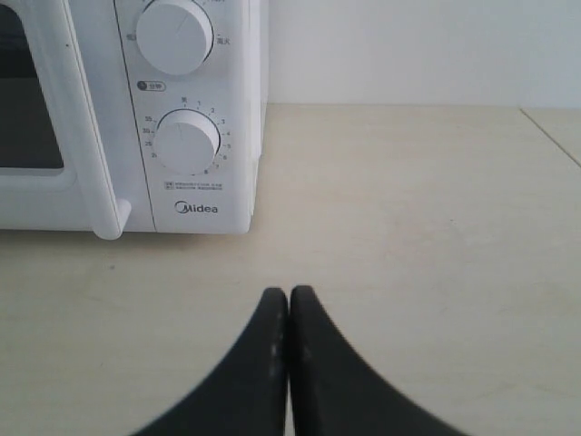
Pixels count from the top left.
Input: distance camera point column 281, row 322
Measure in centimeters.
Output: Around 9.6 centimeters.
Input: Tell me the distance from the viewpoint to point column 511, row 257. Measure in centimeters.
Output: Around 40.1 centimeters.
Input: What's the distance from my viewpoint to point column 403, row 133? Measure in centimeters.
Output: Around 60.8 centimeters.
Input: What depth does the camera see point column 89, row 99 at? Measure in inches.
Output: Around 11.4 inches.
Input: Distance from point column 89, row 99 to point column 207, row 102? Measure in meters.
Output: Around 0.075 meters.
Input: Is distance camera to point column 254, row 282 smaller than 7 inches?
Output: Nope.
